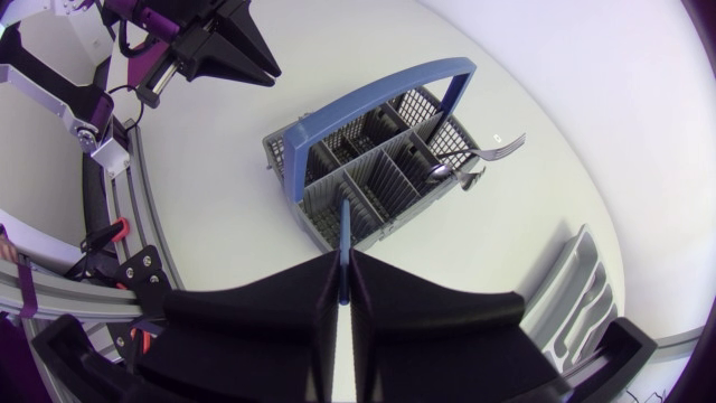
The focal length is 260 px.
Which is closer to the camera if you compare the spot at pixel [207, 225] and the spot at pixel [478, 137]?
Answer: The spot at pixel [207, 225].
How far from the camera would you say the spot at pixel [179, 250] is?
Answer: 31.1 cm.
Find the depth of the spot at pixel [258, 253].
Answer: 32.7 cm.
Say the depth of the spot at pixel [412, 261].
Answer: 34.3 cm.
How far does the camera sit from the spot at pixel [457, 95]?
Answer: 26.3 cm.
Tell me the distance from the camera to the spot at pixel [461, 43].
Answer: 58.5 cm.
